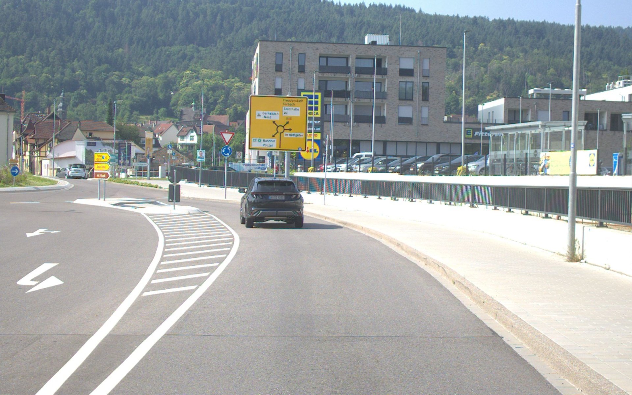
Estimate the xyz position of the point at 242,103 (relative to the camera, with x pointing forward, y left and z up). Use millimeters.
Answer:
(61482, 3889, 4852)

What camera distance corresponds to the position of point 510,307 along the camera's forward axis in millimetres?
12694

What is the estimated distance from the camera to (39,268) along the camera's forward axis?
1850 cm

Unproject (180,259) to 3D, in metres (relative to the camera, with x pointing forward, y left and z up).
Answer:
(21.21, 2.51, -1.23)

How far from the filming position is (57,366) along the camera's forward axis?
9147mm

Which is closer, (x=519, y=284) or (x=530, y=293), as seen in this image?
(x=530, y=293)

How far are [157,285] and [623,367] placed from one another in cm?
850

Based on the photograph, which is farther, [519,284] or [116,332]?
[519,284]

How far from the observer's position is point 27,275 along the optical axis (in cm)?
1737

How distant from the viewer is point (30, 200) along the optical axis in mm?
55677

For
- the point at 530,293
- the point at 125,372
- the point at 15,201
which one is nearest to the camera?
the point at 125,372

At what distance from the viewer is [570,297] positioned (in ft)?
45.6

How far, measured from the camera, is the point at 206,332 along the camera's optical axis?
11182mm

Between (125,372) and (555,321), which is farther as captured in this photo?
(555,321)

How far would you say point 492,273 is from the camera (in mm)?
17199

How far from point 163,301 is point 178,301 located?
23 centimetres

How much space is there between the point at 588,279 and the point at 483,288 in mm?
2325

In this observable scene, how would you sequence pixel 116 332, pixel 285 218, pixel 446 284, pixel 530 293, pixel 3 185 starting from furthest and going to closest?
pixel 3 185, pixel 285 218, pixel 446 284, pixel 530 293, pixel 116 332

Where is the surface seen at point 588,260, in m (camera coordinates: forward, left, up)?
(20.08, -4.89, -1.18)

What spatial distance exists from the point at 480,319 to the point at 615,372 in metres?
4.02

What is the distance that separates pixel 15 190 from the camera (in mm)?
63570

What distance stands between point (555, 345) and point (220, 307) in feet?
15.2

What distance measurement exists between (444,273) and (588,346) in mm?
8643
